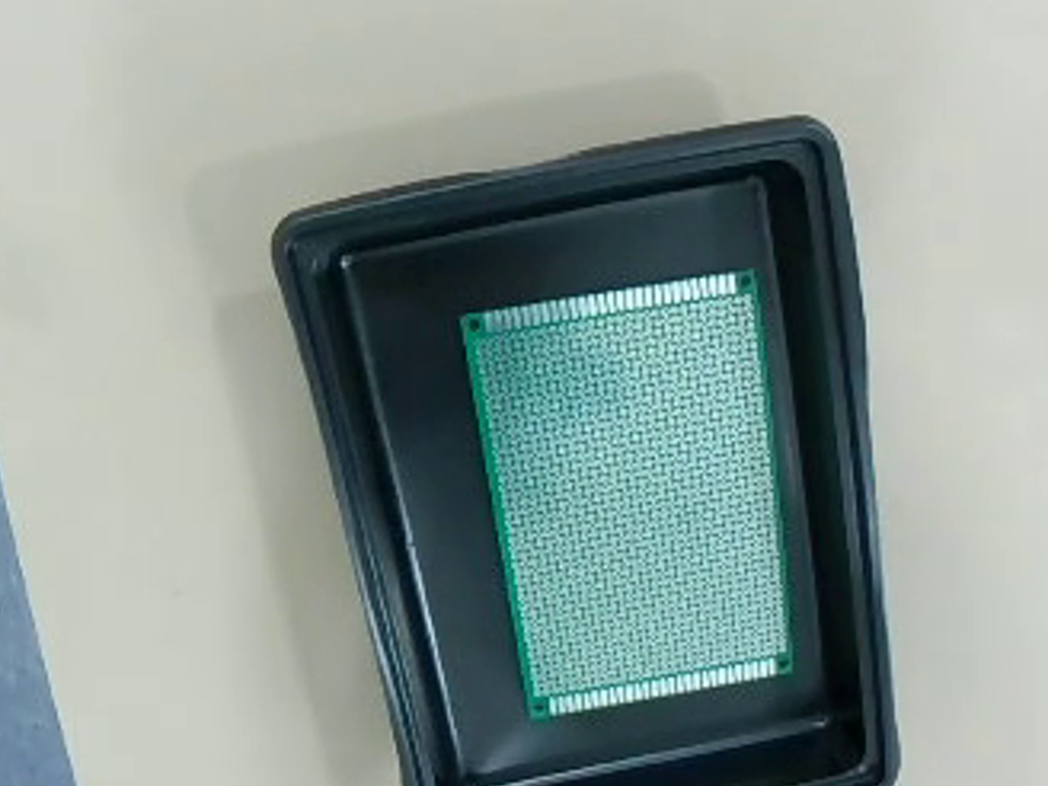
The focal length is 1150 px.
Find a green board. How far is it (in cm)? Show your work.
Position in the image: (618, 400)
Edge pixels: (498, 517), (776, 473)
Size in pixels = √((776 − 498)² + (517 − 473)²) = 281 px
Actual size ≈ 7.8 cm
Distance = focal length × actual size ÷ size in pixels = 1150 × 7.8 ÷ 281 = 31.9 cm
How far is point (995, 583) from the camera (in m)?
0.326
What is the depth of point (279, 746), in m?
0.336
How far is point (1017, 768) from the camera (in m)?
0.346
